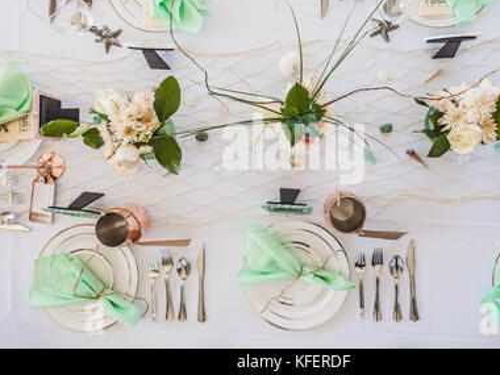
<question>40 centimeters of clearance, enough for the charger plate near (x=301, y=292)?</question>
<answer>yep</answer>
